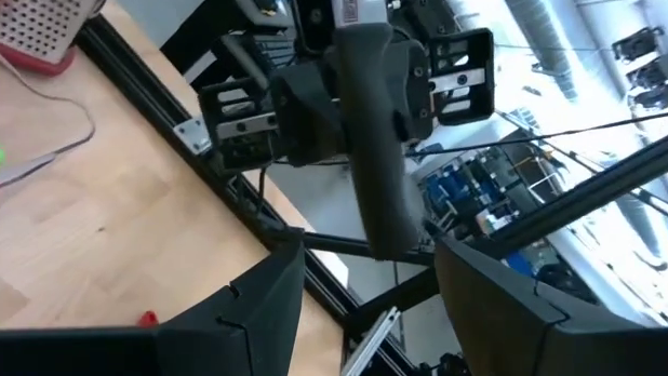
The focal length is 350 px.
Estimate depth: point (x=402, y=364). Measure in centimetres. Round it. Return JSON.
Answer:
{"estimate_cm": 69}
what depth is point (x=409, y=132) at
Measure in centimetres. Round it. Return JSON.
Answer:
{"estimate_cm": 15}
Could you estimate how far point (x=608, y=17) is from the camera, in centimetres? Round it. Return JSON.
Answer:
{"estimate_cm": 331}
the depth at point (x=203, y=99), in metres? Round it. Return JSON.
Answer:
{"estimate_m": 0.21}
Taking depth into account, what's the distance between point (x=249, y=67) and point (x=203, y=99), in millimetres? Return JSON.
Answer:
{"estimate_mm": 650}
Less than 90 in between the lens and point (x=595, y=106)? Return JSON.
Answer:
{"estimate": false}
